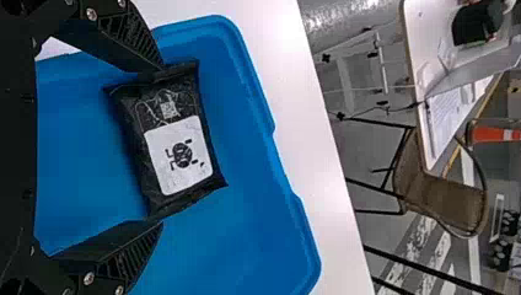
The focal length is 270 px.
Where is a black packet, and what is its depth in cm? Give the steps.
Position in the image: (160, 107)
Endpoints: (130, 153), (206, 126)
Span in pixels = √((206 − 130)² + (153 − 126)²) = 81 px
Actual span ≈ 7.5 cm
Depth = focal length × actual span ÷ span in pixels = 270 × 7.5 ÷ 81 = 25.0 cm
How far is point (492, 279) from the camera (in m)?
5.490
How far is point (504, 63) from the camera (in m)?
0.778
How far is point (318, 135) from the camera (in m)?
0.440
